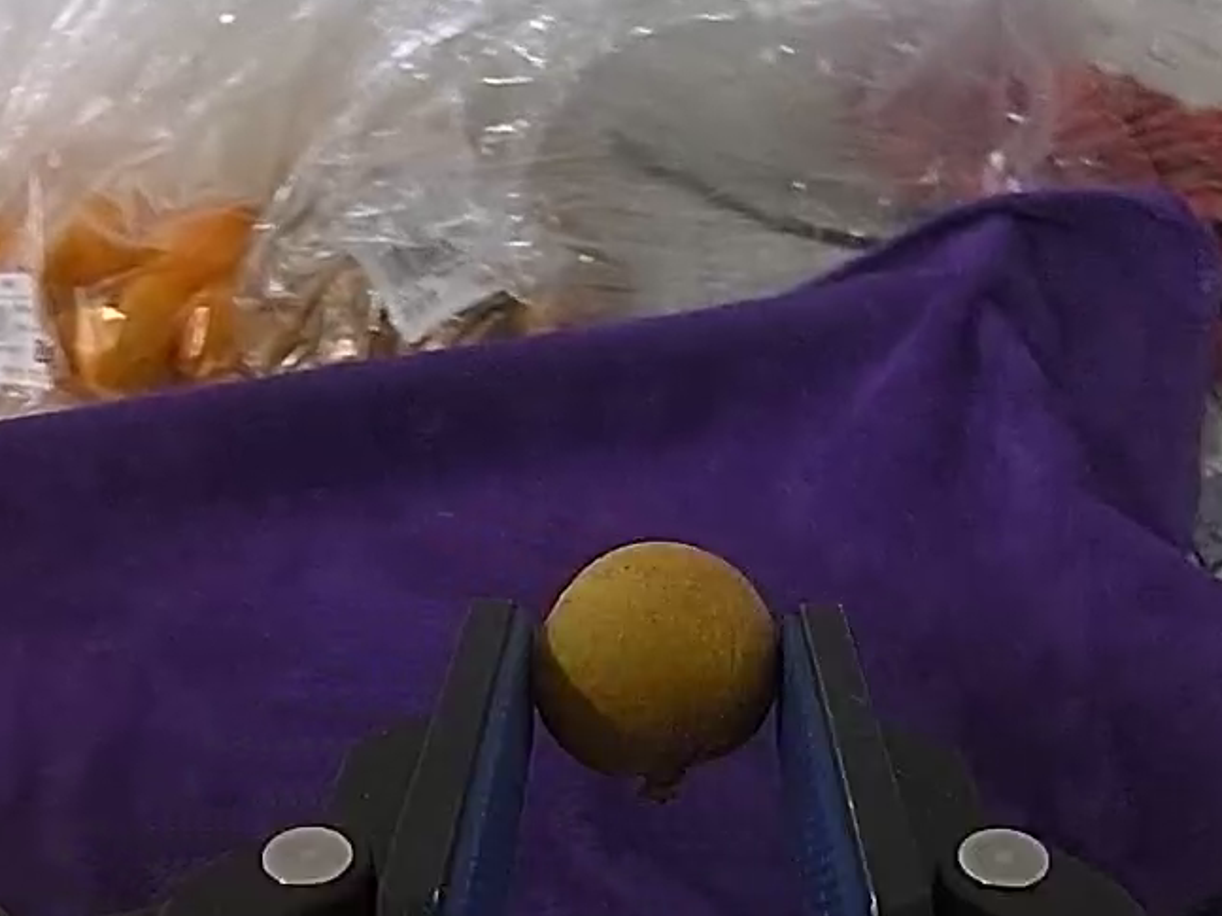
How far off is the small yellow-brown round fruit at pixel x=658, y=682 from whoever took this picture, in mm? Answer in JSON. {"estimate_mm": 110}
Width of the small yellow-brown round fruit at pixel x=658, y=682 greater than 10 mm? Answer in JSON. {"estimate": true}
